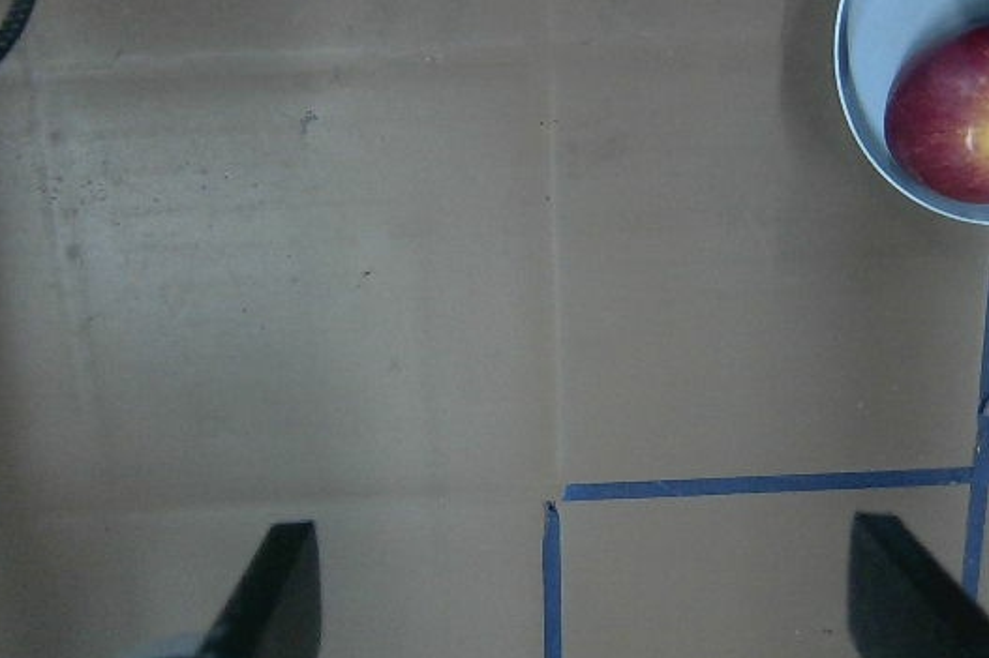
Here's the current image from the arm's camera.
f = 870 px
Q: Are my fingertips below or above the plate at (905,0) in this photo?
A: below
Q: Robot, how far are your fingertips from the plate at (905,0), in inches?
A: 13.9
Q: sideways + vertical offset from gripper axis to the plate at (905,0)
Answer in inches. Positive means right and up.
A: (+6.8, +5.5)
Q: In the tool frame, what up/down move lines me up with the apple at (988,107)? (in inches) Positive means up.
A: +3.4
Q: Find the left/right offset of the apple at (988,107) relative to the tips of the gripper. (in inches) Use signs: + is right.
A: +7.3
